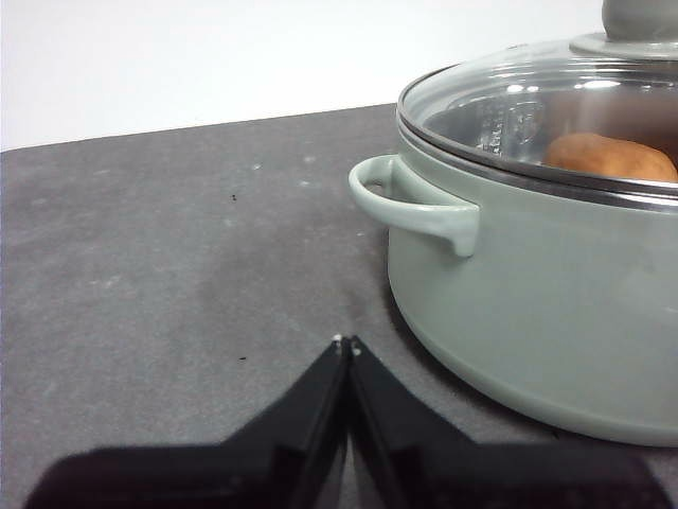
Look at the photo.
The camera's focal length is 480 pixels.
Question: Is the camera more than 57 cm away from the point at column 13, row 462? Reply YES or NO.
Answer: NO

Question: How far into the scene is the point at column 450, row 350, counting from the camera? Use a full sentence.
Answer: The distance between the camera and the point at column 450, row 350 comes out to 24.2 cm.

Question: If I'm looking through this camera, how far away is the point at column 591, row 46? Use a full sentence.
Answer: The picture puts the point at column 591, row 46 at a depth of 23.4 cm.

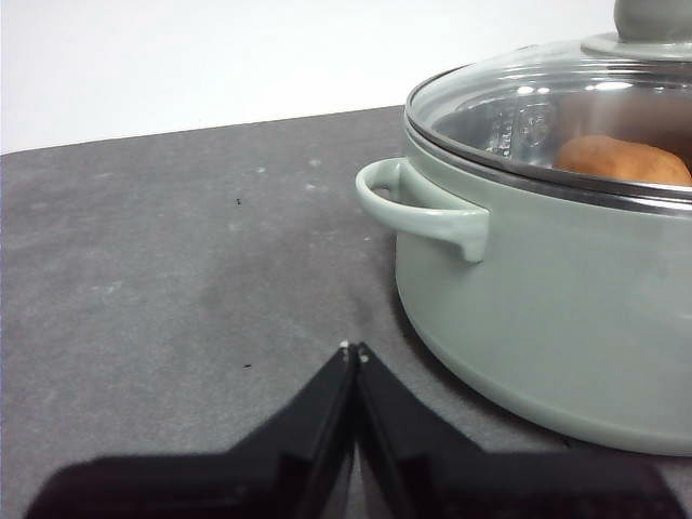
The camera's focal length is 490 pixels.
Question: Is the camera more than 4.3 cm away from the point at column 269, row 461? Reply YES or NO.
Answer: YES

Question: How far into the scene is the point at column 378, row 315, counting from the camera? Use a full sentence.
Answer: The distance between the camera and the point at column 378, row 315 comes out to 33.3 cm.

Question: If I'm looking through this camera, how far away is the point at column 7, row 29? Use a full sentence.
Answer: The picture puts the point at column 7, row 29 at a depth of 63.0 cm.

